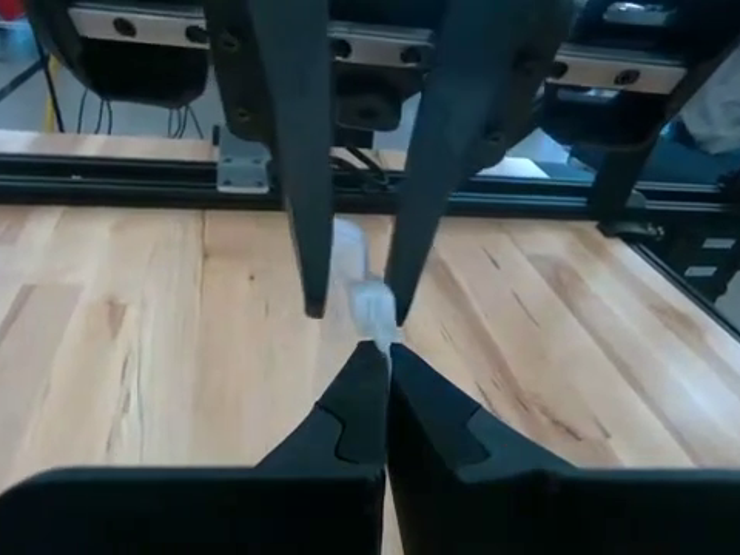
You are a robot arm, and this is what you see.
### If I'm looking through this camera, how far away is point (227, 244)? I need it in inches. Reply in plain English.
About 17.4 inches.

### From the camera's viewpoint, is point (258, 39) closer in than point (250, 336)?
yes

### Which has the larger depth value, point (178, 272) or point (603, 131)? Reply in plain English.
The more distant is point (178, 272).

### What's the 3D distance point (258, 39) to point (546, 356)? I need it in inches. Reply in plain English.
That's roughly 13.3 inches.

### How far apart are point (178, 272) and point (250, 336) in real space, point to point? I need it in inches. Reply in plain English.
Straight line: 3.8 inches.

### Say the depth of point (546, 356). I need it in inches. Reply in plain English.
It's about 15.3 inches away.

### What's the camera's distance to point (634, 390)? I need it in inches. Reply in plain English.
I'd say 14.7 inches.

